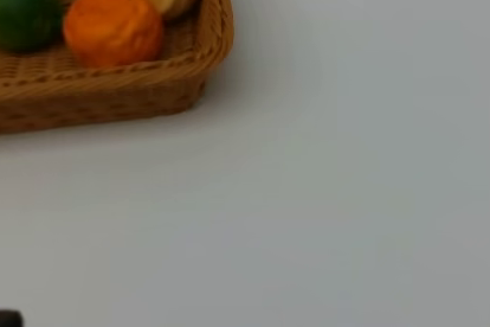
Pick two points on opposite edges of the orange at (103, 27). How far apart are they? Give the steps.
Real size ≈ 7.5 cm
Opposite edges: (64, 35), (160, 17)
Apparent size = √((160 - 64)² + (35 - 17)²) = 98 px
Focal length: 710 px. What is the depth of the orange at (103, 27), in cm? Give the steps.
Distance = focal length · real size / apparent size = 710 · 7.5 / 98 = 54.3 cm
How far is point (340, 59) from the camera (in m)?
0.582
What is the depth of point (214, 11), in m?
0.537
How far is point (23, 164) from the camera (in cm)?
52.5
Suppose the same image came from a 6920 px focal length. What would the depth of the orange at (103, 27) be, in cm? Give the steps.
Distance = focal length · real size / apparent size = 6920 · 7.5 / 98 = 529.6 cm
